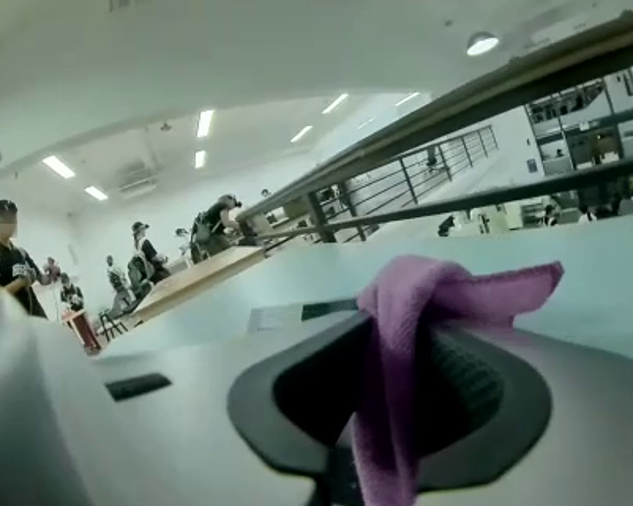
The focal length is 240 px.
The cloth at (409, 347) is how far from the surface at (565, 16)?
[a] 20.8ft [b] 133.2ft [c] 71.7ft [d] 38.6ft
[a]

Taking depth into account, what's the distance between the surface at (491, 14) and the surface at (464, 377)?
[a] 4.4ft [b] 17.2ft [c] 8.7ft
[b]

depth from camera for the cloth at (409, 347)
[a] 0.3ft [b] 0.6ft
[a]

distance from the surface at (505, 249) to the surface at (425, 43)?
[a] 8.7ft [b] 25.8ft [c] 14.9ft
[c]

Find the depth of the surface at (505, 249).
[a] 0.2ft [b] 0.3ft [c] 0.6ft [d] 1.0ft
[d]

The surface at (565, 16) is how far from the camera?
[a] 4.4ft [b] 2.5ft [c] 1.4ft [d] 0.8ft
[a]

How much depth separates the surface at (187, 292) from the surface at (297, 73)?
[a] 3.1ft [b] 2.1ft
[a]

